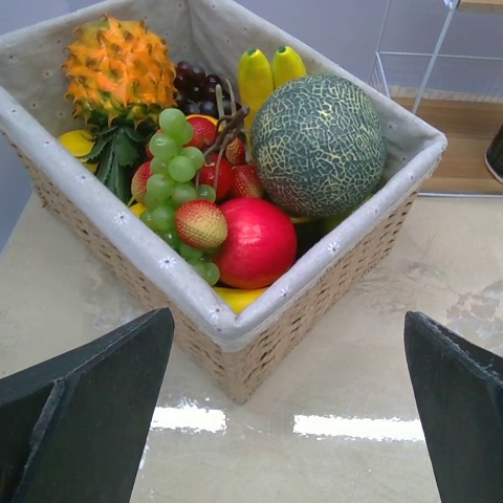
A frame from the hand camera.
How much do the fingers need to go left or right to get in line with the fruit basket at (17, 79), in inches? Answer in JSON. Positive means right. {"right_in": -10.1}
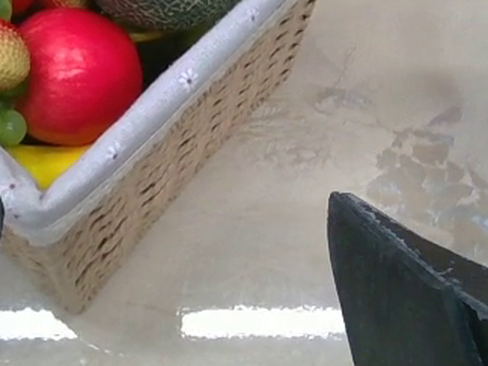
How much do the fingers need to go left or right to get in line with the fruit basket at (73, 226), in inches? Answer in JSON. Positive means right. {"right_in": -1.7}
